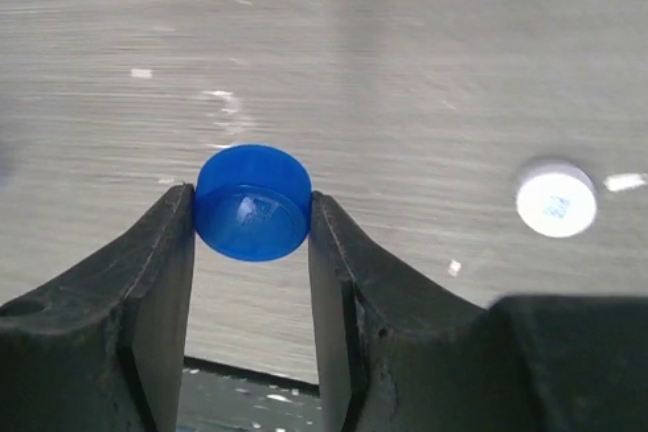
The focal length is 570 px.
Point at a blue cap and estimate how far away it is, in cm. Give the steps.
Location: (253, 180)
Endpoints: (248, 261), (256, 146)
Size in pixels = √((256 − 248)² + (261 − 146)²) = 115 px
Actual size ≈ 2.8 cm
Depth = focal length × actual size / size in pixels = 570 × 2.8 / 115 = 13.9 cm
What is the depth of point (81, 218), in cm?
35.7
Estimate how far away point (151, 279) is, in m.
0.09
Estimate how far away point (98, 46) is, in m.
0.30
